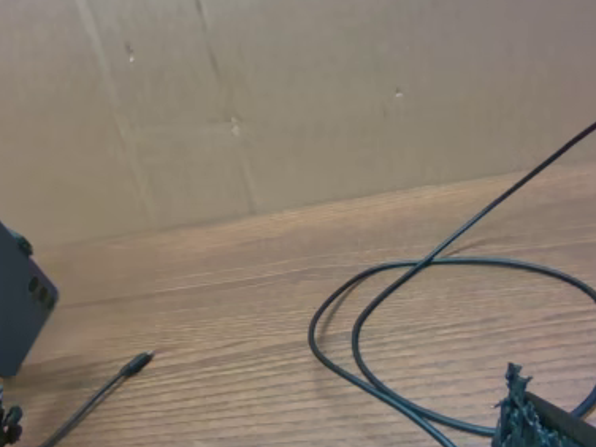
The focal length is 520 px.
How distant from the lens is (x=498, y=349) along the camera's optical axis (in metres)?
0.359

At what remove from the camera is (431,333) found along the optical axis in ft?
1.273

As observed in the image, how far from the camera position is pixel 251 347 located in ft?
1.367

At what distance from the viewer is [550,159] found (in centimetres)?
54.8

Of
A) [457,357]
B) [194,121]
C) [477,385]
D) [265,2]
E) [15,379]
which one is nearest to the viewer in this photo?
[477,385]

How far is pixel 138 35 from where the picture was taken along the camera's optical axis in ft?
1.917

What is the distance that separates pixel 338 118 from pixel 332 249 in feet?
0.532

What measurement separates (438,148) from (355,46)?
0.147 m

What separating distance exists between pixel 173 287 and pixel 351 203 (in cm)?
23.3

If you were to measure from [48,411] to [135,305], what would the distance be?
0.146 meters

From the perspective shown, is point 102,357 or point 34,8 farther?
point 34,8

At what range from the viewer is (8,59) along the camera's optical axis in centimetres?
61.2

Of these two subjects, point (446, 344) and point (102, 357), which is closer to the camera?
point (446, 344)

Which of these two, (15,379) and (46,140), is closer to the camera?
(15,379)

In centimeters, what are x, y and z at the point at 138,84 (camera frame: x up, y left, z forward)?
(16.8, 19.3, 61.0)

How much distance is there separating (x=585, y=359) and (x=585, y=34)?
0.351 m

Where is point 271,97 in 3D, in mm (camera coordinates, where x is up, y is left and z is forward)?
(146, 31, 599)

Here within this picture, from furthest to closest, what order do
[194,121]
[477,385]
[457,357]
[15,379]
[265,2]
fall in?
[194,121] → [265,2] → [15,379] → [457,357] → [477,385]

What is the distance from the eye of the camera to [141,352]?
1.457ft

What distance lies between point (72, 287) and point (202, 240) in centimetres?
16.5

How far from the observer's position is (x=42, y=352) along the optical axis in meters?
0.477

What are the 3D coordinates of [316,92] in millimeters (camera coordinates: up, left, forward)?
(148, -20, 590)

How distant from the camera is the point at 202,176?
652 millimetres
